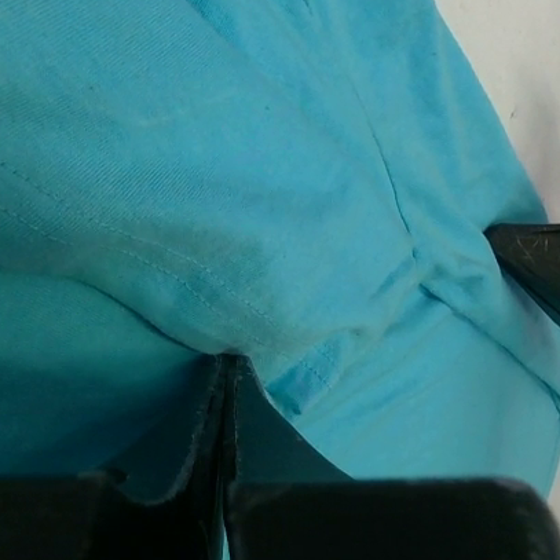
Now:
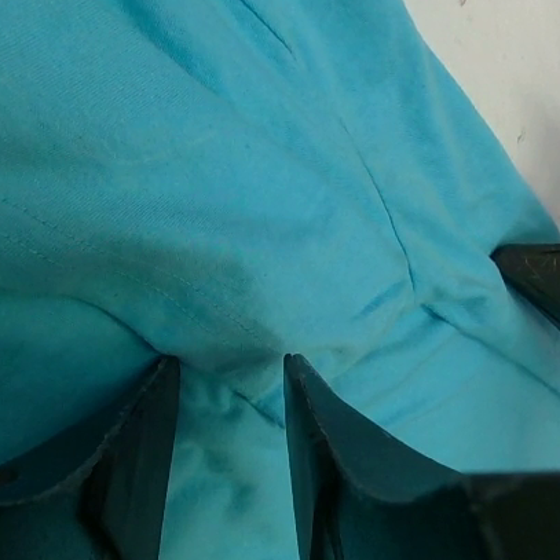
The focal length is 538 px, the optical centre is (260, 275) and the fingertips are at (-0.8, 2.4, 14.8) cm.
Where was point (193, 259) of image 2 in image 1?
[210, 240]
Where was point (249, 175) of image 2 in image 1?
[268, 141]
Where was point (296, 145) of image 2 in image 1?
[310, 109]
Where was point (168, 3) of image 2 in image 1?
out of view
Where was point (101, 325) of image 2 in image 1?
[106, 309]
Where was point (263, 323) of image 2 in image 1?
[279, 307]
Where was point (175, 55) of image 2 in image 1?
out of view
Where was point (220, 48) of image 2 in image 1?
out of view
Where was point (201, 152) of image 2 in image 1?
[220, 112]
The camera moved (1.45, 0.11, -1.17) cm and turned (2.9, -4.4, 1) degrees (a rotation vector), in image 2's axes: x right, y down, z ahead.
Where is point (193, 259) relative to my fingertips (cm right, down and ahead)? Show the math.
In image 1: (210, 240)
Lens distortion: small
Corrected for the turn = (210, 240) rotated by (-2.9, 4.4, -1) degrees = (251, 268)
Parallax in x = 251 - 193 = 58 px
Pixels from centre = 251 - 260 = -9 px
Depth = (focal length * move right - pixels from centre * move ahead) / parallax = (538 * 1.45 - (-9) * (-1.17)) / 58 = (780.1 - 10.53) / 58 = 769.57 / 58 = 13.3 cm
Right of the camera = (x - centre x) * depth / focal length = (193 - 260) * 13.3 / 538 = -1.7 cm
Down from the camera = (y - centre y) * depth / focal length = (259 - 275) * 13.3 / 538 = -0.4 cm
Offset = (right, down, depth) - fingertips = (-1.7, -0.4, 13.3) - (-0.8, 2.4, 14.8) = (-0.9, -2.8, -1.5) cm
Between the fingers? no
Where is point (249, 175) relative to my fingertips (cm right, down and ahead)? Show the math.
In image 1: (268, 141)
Lens distortion: small
Corrected for the turn = (268, 141) rotated by (-2.9, 4.4, -1) degrees = (307, 169)
Parallax in x = 307 - 249 = 58 px
Pixels from centre = 307 - 260 = 47 px
Depth = (focal length * move right - pixels from centre * move ahead) / parallax = (538 * 1.45 - 47 * (-1.17)) / 58 = (780.1 - (-54.99)) / 58 = 835.09 / 58 = 14.4 cm
Right of the camera = (x - centre x) * depth / focal length = (249 - 260) * 14.4 / 538 = -0.3 cm
Down from the camera = (y - centre y) * depth / focal length = (175 - 275) * 14.4 / 538 = -2.7 cm
Offset = (right, down, depth) - fingertips = (-0.3, -2.7, 14.4) - (-0.8, 2.4, 14.8) = (0.5, -5.1, -0.4) cm
Between the fingers? no
